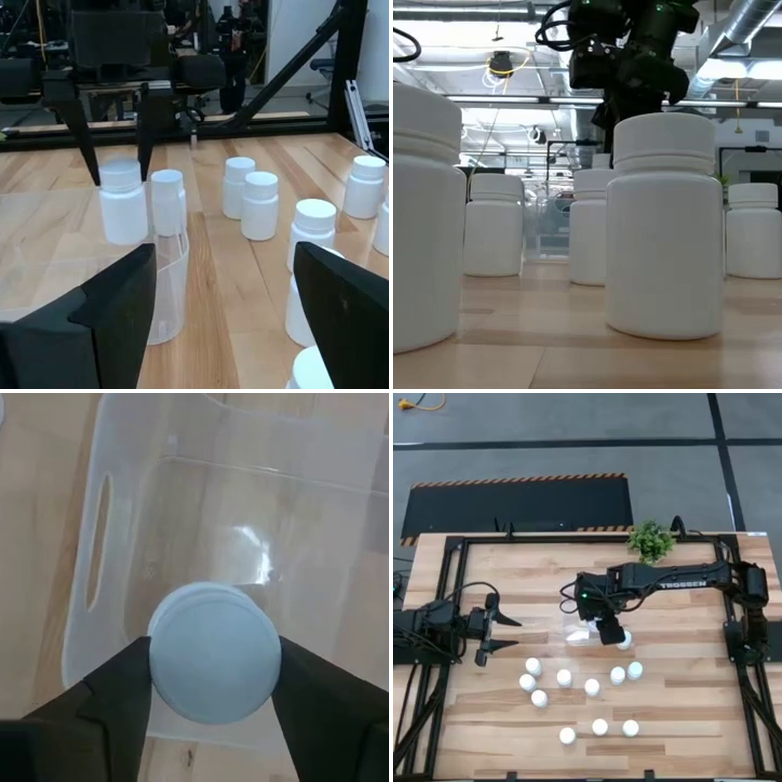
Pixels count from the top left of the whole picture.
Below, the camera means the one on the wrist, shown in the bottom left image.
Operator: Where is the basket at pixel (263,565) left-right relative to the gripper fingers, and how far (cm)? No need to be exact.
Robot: right 4
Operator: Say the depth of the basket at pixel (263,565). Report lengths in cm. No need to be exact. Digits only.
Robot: 21
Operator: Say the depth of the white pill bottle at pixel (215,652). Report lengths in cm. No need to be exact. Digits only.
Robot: 10
